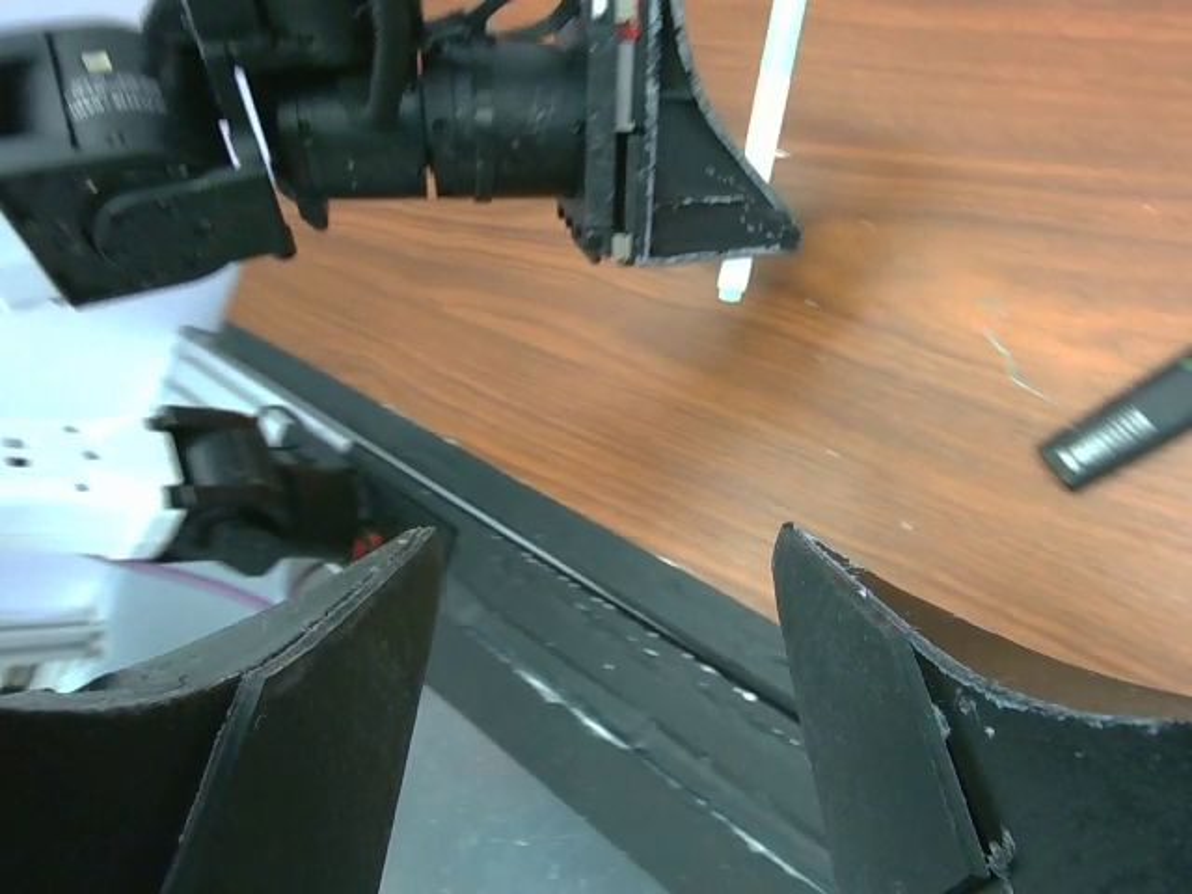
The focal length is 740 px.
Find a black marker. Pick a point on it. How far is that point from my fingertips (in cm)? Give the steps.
Where the fingertips would meet: pixel (604, 546), depth ≈ 14.9 cm
Black marker: pixel (1144, 418), depth ≈ 28.5 cm
Forward = object depth - fingertip depth = 28.5 - 14.9 = 13.6 cm
Right of the fingertips ≈ 21.2 cm
Down from the fingertips ≈ -3.4 cm
Straight-line distance = √(forward² + right² + down²) = √(13.6² + 21.2² + (-3.4)²) = 25.4 cm
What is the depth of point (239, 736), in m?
0.070
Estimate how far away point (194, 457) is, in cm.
39.9
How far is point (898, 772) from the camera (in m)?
0.084
